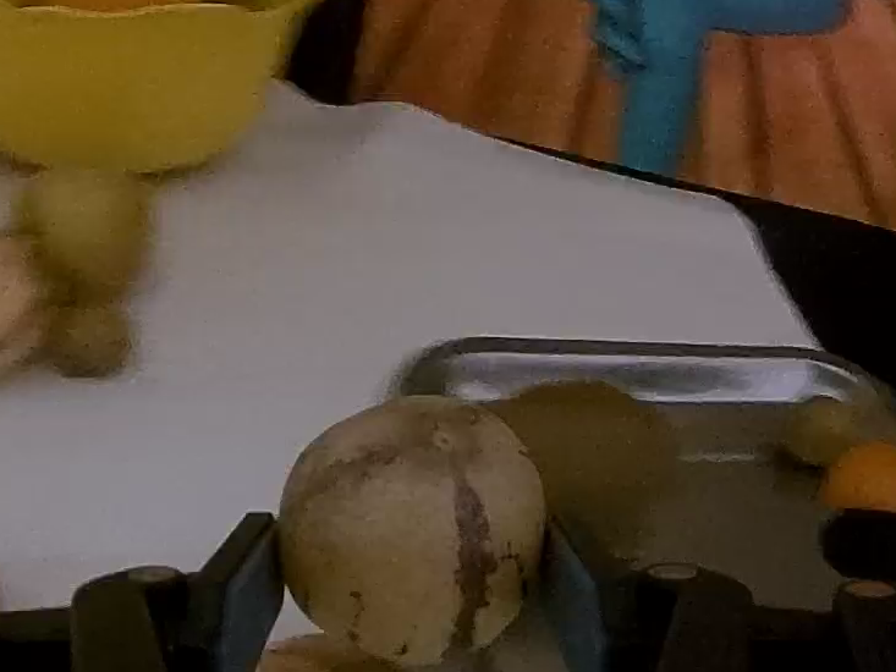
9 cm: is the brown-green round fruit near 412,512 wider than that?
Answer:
no
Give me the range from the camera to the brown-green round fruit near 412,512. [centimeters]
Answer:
It's 13.2 cm away.
